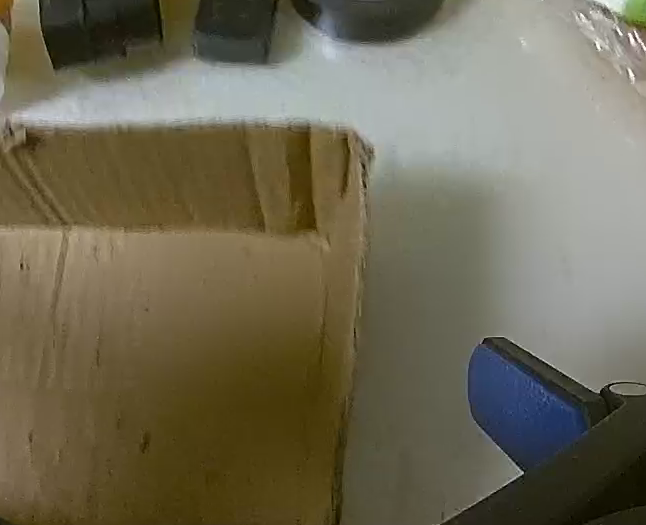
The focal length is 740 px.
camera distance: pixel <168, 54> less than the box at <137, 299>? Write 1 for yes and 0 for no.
0
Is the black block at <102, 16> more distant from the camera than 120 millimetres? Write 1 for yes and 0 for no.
1
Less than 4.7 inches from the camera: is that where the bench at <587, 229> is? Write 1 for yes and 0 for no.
0
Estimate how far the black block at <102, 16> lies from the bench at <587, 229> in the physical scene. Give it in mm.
206
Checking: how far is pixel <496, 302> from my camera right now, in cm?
26.8
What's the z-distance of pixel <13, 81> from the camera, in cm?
30.6
